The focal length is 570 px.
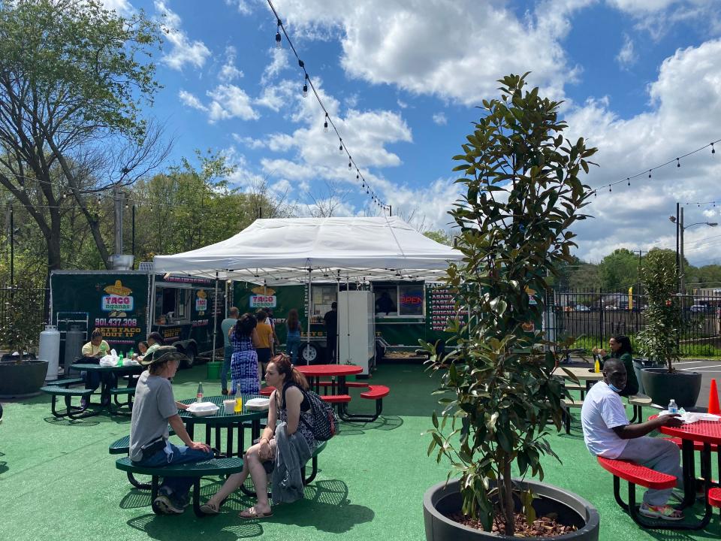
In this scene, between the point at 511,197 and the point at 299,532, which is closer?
the point at 511,197

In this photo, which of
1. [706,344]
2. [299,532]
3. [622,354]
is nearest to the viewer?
[299,532]

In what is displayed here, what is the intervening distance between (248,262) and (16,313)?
422 centimetres

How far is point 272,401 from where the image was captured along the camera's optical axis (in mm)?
4820

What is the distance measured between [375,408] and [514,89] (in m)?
6.49

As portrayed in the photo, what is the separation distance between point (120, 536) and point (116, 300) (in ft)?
30.9

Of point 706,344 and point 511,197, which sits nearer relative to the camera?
point 511,197

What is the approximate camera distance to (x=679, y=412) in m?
5.03

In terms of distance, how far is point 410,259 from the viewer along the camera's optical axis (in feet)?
32.3

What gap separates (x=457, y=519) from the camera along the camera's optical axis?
3.27 meters

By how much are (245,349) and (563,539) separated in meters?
5.71

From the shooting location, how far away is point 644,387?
29.8ft

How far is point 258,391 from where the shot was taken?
7.19 meters

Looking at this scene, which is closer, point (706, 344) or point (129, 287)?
point (129, 287)

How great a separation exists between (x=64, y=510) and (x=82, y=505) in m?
0.15

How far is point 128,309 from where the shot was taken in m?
12.6

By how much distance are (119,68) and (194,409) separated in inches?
672

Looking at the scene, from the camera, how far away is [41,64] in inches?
671

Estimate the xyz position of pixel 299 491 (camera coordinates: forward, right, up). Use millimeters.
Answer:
(4727, -507, -1834)

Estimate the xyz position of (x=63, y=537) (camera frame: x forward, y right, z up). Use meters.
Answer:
(4.06, -2.12, -1.90)

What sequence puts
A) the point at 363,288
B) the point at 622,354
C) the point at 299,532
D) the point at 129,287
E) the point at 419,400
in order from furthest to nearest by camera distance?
the point at 363,288
the point at 129,287
the point at 419,400
the point at 622,354
the point at 299,532

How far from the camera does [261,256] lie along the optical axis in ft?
33.8

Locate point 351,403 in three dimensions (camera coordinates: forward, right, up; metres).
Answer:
(9.20, -0.14, -2.14)
